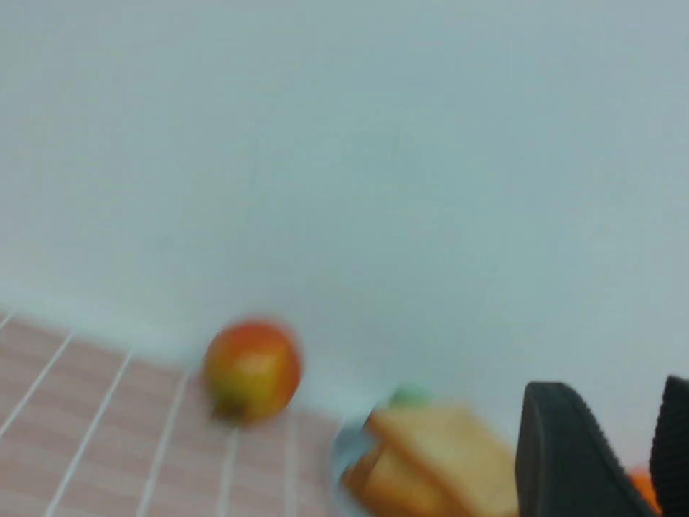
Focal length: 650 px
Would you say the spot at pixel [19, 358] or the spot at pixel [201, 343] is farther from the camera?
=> The spot at pixel [201, 343].
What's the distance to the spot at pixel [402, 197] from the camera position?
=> 539 mm.
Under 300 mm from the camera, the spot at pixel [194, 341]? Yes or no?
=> No.
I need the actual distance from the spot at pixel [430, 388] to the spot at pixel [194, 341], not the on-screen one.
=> 219 mm.
